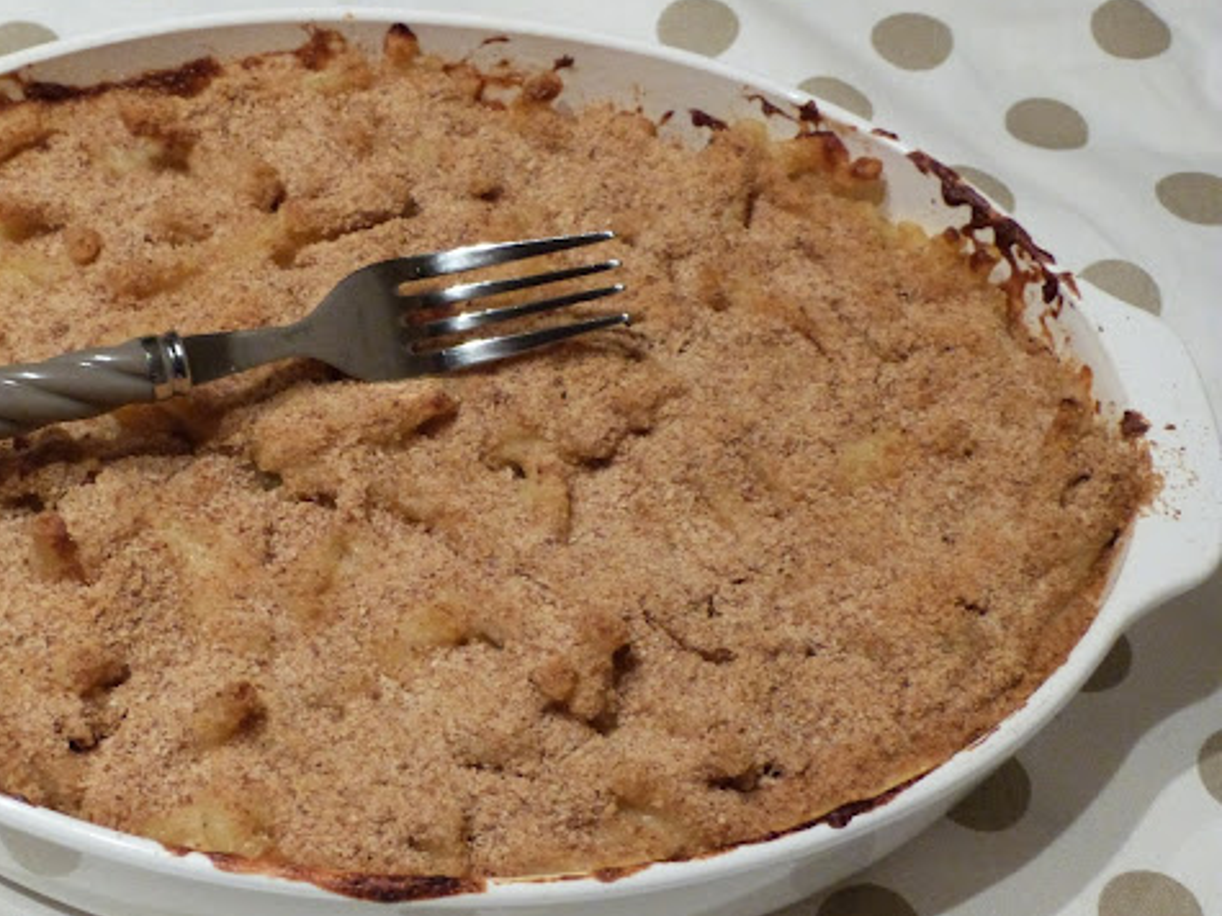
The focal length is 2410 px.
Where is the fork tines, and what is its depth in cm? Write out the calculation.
Position in the image: (502, 310)
Opposite edges: (412, 317), (618, 266)
Size in pixels = sqrt((618 - 412)^2 + (317 - 266)^2) = 212 px
True size: about 4.3 cm
Depth = focal length * true size / size in pixels = 2410 * 4.3 / 212 = 48.9 cm
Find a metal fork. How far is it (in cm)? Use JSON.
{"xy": [106, 379], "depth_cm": 46.2}
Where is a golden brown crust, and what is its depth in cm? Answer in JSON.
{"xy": [420, 526], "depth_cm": 47.3}
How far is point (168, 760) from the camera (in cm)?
44.0
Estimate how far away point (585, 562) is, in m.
0.467
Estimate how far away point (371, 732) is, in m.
0.443
